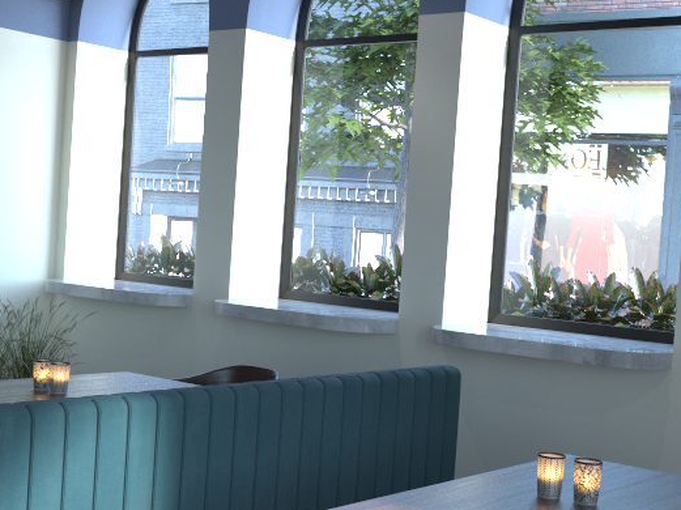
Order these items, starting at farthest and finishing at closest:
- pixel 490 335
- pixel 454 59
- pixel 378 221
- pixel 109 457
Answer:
1. pixel 378 221
2. pixel 454 59
3. pixel 490 335
4. pixel 109 457

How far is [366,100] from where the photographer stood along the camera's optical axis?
724 centimetres

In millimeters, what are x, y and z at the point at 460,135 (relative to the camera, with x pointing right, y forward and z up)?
(650, 6277, 646)

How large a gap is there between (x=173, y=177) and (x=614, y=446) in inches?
156

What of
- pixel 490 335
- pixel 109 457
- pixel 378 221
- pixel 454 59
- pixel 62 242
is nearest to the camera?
pixel 109 457

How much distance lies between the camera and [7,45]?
25.8 ft

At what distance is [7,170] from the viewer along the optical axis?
793 centimetres

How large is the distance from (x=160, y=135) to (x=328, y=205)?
1658 millimetres

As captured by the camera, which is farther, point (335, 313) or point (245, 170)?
point (245, 170)

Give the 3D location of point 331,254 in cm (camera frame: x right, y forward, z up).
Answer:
(-6, 737, 0)

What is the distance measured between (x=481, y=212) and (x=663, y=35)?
4.40ft

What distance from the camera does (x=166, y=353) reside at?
7.56 meters

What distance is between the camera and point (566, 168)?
20.9ft

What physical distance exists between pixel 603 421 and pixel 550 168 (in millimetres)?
1514

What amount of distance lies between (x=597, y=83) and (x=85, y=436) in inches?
158

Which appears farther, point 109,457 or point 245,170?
point 245,170

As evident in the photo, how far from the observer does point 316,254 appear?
7447 millimetres

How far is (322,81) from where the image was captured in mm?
7460

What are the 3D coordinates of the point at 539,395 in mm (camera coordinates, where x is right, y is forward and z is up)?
(1011, 5883, -715)

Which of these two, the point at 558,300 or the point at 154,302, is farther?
the point at 154,302

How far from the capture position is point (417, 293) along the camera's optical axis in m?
6.36

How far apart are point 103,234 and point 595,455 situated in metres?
4.26

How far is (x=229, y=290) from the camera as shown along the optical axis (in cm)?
724
